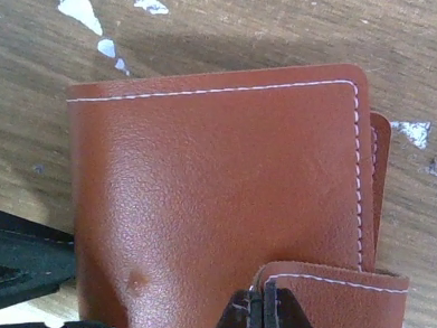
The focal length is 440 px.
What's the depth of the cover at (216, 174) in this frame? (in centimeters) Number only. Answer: 10.0
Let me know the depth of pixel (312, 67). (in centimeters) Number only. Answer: 9.5
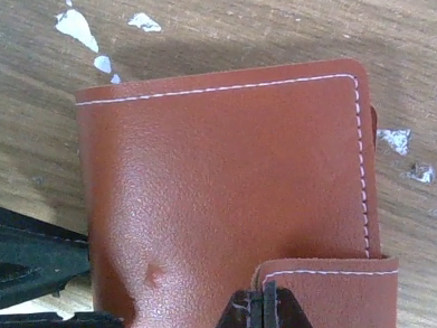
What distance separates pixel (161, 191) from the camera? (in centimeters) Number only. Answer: 10.6
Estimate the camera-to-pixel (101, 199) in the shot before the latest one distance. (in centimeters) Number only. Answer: 10.6
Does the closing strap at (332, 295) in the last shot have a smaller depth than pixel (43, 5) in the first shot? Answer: yes
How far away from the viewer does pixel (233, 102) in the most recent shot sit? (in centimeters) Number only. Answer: 10.2
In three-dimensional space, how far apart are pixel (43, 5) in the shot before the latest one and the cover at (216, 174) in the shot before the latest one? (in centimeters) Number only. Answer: 6.5
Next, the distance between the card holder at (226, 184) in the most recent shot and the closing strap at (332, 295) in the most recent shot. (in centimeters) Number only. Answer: 3.5
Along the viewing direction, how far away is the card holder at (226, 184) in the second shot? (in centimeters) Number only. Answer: 10.4
